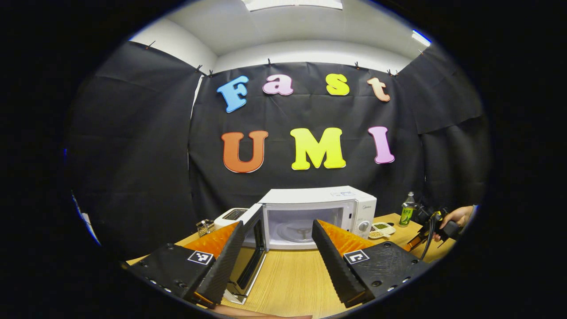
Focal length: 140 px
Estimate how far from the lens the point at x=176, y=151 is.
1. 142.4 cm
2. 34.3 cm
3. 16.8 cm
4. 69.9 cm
4
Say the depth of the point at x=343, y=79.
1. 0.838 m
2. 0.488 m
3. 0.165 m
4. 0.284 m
1
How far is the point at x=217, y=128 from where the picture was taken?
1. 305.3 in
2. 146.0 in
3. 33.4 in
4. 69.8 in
3
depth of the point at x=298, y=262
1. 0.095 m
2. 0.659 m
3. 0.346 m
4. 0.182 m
3
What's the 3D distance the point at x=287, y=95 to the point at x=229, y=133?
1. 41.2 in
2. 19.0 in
2
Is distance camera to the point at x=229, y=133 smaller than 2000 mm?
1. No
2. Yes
2
